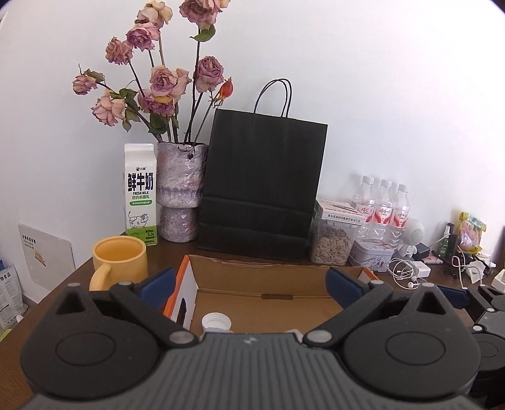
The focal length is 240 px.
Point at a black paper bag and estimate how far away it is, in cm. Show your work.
Location: (264, 161)
Endpoints: (207, 158), (319, 175)
Size in the image = √((319 − 207)² + (175 − 158)²) = 113 px
True size ≈ 24.8 cm
Distance from the camera = focal length × true size ÷ size in the image = 240 × 24.8 ÷ 113 = 52.7 cm
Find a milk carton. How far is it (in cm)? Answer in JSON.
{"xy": [139, 155], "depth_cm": 46.2}
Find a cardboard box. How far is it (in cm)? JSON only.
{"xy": [264, 298], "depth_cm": 39.8}
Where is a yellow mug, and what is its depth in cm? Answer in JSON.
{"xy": [127, 266], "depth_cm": 31.3}
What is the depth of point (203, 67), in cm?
37.8
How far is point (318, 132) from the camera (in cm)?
47.4
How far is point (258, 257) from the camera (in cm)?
55.9
